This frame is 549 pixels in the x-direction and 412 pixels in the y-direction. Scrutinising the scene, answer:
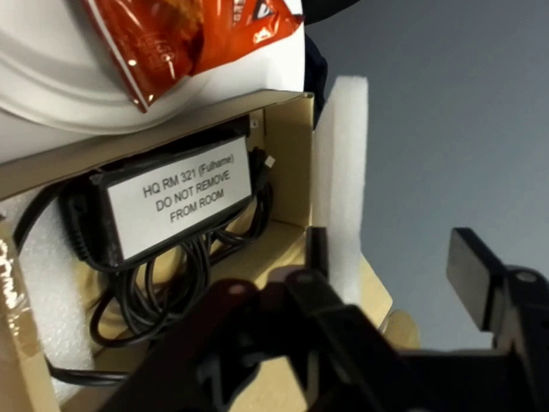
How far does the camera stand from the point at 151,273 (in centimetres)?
25.1

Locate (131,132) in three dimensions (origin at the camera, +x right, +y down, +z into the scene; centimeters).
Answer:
(-7.2, -3.7, 22.7)

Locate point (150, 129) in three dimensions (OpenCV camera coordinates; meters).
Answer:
(-0.065, -0.040, 0.237)

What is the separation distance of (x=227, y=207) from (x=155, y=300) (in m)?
0.07

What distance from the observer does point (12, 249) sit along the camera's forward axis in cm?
15.3

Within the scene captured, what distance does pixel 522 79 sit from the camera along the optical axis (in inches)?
49.44

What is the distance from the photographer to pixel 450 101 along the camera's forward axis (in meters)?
1.34

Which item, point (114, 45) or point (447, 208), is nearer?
point (114, 45)

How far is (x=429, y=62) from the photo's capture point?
53.61 inches

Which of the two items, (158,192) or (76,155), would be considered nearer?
(76,155)

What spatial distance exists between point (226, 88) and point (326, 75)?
1191mm

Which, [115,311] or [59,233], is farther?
[115,311]

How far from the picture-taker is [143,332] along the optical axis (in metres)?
0.26

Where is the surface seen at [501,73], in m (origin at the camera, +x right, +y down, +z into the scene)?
(0.691, -0.406, 1.278)

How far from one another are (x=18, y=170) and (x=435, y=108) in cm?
136.9

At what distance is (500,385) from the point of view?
83mm

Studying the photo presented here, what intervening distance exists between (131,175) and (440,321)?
1.45 m

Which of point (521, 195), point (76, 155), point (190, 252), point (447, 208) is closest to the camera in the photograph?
point (76, 155)

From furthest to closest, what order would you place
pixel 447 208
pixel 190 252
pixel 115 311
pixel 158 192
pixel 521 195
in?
1. pixel 447 208
2. pixel 521 195
3. pixel 190 252
4. pixel 115 311
5. pixel 158 192

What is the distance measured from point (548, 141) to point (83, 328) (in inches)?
54.68

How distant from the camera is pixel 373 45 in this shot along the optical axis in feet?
4.70

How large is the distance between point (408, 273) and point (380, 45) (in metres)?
0.78

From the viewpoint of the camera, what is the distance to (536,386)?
0.07m
